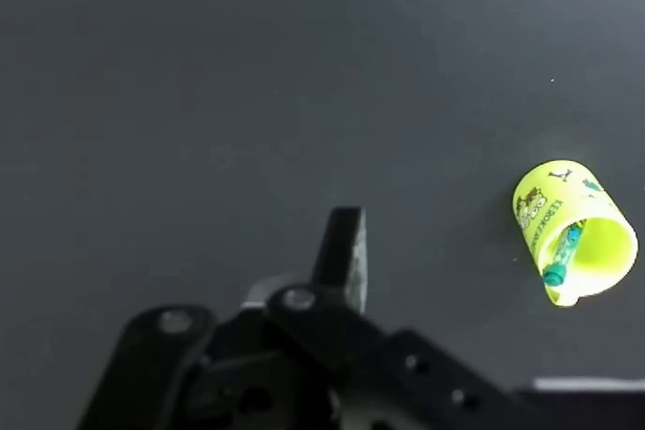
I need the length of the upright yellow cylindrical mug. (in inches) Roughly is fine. 5 inches.
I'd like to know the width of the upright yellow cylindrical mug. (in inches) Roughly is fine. 3 inches.
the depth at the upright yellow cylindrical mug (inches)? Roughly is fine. 24 inches.
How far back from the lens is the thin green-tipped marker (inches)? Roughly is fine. 23 inches.
